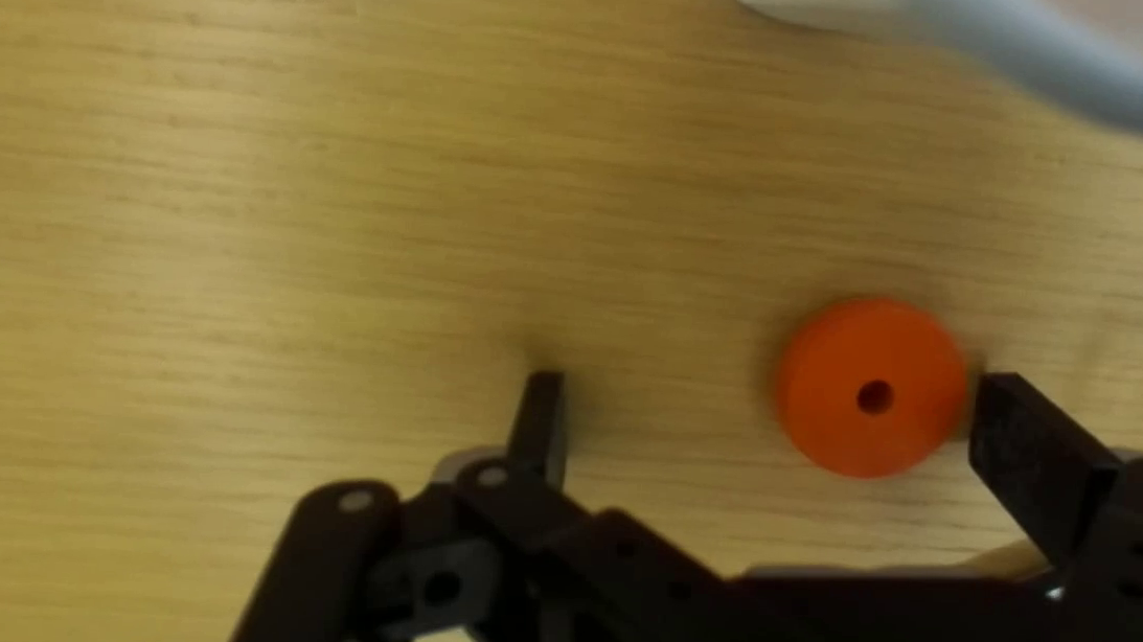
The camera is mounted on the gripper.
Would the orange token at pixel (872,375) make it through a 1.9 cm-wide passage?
Nope.
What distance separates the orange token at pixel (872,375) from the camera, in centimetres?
Close to 14.6 cm.
